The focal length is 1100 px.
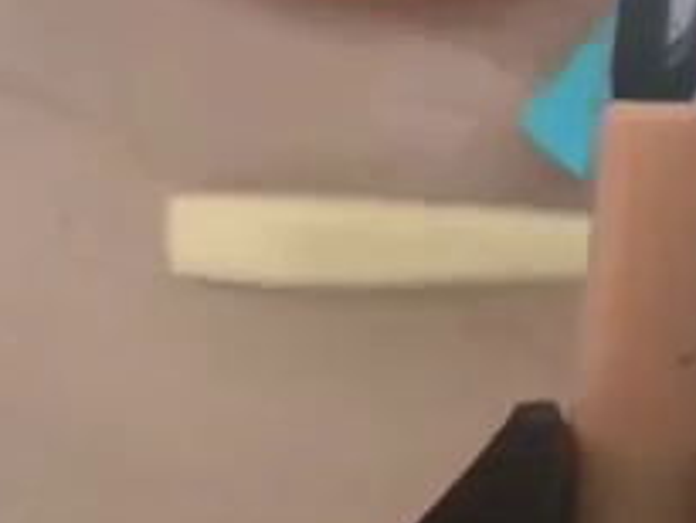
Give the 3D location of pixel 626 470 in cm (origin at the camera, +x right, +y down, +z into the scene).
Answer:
(2.5, 1.9, 9.6)

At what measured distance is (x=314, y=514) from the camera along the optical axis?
0.244 metres

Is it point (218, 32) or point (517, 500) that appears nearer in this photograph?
point (517, 500)

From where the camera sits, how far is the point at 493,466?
0.299 feet

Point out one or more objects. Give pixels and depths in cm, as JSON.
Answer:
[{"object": "orange-handled utensil", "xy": [636, 303], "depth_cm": 9.7}]

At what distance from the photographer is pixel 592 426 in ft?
0.319

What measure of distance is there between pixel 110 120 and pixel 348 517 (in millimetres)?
101

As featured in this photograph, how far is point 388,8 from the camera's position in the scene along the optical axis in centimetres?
24.3

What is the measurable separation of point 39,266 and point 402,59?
92 mm

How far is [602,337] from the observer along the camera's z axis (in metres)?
0.097

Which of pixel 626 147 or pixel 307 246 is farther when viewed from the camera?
pixel 307 246

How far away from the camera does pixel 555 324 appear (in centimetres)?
23.5

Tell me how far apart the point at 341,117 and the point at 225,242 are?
0.122 ft

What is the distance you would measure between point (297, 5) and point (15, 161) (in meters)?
0.071

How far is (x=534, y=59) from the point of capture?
23.6 cm

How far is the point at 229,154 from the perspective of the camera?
24.9 cm

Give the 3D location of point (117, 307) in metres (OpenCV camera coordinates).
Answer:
(-0.049, 0.010, 0.253)
